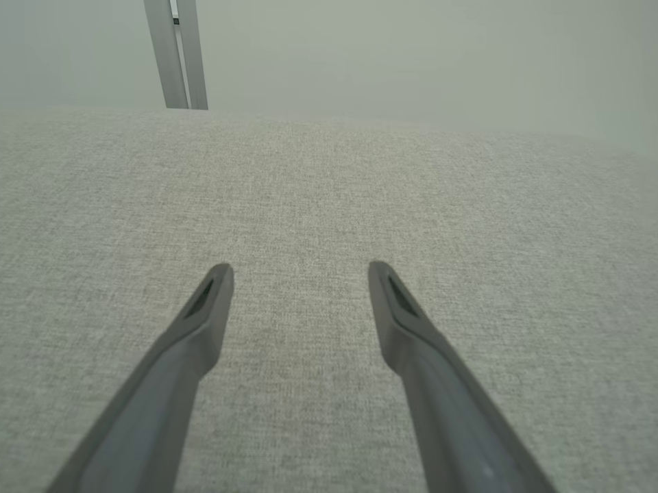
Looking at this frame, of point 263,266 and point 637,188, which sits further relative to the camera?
point 637,188

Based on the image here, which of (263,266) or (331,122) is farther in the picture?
(331,122)

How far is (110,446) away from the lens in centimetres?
5.1

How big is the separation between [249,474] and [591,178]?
0.974 ft

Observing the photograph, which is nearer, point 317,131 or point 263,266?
point 263,266

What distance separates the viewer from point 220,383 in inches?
4.44

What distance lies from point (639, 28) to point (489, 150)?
0.505 meters

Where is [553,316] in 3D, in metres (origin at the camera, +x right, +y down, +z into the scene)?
(0.096, 0.030, 0.157)

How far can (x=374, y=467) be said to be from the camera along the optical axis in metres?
0.104

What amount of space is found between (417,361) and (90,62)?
2.274 ft

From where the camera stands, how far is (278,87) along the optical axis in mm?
571

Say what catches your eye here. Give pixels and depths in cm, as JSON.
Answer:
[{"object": "metal post", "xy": [173, 58], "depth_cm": 52.8}]

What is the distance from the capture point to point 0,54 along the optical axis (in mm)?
490

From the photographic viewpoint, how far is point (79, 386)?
0.104 m

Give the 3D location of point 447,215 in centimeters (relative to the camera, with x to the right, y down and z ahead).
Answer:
(6.7, -1.8, 20.2)

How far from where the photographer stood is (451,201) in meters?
0.214

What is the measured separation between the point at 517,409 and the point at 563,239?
0.115m

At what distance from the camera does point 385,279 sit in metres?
0.100
